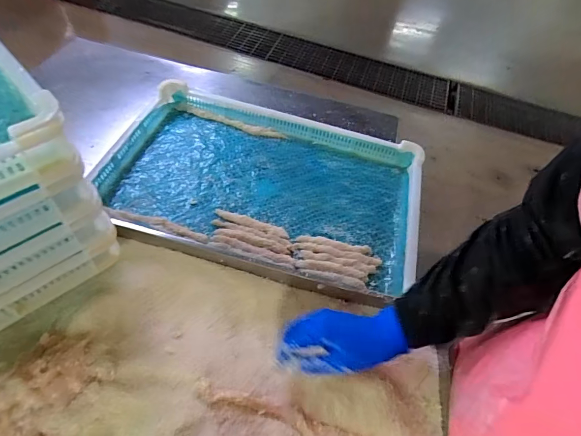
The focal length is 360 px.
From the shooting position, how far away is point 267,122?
0.798m

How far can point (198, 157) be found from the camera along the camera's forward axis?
735 mm

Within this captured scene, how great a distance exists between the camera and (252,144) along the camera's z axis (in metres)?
0.778

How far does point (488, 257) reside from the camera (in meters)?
0.389

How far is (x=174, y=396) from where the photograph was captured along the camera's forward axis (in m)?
0.442

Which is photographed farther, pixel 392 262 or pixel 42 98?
pixel 392 262

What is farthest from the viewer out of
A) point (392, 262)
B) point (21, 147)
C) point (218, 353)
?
point (392, 262)

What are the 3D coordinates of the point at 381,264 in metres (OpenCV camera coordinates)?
(0.158, 0.082, 0.628)

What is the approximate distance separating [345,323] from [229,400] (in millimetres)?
178

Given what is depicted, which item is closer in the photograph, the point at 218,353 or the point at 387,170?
the point at 218,353

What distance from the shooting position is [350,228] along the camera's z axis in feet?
2.218

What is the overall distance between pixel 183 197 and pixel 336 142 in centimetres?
35.5

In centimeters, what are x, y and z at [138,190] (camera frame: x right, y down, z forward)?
(-29.0, -5.3, 67.2)

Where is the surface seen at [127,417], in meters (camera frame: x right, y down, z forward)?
(-0.193, 0.236, 0.416)

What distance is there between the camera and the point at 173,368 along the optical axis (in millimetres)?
469

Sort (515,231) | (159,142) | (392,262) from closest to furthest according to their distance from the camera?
(515,231) → (392,262) → (159,142)

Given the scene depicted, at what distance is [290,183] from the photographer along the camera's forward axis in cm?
72.5

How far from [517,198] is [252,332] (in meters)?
2.335

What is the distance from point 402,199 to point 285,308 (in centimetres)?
35.2

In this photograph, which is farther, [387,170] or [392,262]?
[387,170]

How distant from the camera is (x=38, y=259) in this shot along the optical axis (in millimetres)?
409

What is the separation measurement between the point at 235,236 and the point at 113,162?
0.928 feet

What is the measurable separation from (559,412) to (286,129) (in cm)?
69.1
